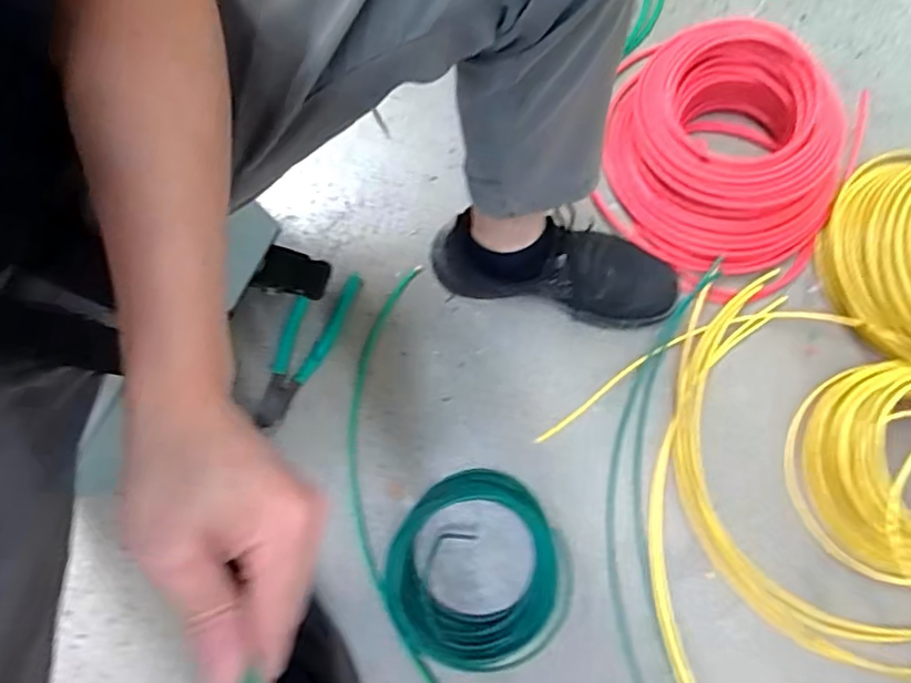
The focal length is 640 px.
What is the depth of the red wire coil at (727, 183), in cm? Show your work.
Opposite edges: (761, 19), (687, 281)
Physical span ≈ 31.2 cm
Span in pixels = √((761 - 687)² + (281 - 19)²) = 272 px
Distance = focal length × physical span / span in pixels = 640 × 31.2 / 272 = 73.4 cm
